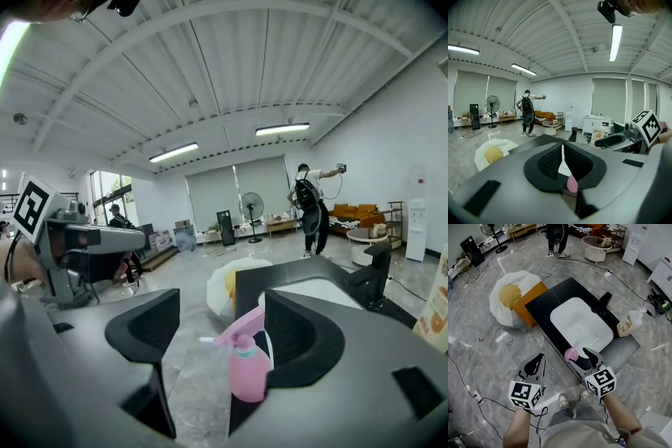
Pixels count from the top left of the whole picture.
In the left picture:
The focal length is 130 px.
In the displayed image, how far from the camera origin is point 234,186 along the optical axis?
13.615ft

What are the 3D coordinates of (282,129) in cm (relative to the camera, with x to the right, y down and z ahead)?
(115.1, -189.3, 216.4)

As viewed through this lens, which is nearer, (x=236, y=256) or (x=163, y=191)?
(x=236, y=256)

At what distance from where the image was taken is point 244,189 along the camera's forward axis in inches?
163.50

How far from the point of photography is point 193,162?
13.423 feet

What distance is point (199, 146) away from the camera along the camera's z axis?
10.369ft

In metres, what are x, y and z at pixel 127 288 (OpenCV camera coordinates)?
(-1.841, 1.224, 2.054)

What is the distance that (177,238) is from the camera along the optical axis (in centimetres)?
411.1

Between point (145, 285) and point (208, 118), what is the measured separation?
3.34 m

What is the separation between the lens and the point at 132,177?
3.28 meters

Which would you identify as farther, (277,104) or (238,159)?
(238,159)

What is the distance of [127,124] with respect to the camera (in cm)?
164.2

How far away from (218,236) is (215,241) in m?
0.25

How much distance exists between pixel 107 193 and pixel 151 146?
486.9 centimetres

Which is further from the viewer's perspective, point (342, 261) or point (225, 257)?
point (225, 257)

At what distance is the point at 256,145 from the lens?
11.766ft

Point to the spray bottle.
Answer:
[248, 368]

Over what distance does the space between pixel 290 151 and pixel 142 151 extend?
4.15 metres
